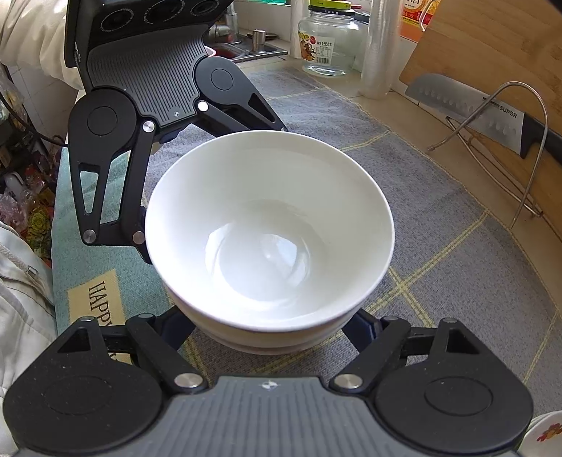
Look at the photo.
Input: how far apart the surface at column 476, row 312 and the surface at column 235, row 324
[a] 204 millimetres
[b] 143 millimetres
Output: a
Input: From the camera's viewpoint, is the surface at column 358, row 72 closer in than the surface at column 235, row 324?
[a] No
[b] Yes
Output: a
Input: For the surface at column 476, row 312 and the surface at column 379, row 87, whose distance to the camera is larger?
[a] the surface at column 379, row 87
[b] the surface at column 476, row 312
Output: a
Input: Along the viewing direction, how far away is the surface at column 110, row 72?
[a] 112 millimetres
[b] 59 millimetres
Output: a
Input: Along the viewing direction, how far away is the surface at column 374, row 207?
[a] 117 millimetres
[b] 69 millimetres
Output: a
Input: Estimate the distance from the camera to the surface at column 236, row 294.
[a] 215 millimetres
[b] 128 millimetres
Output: b
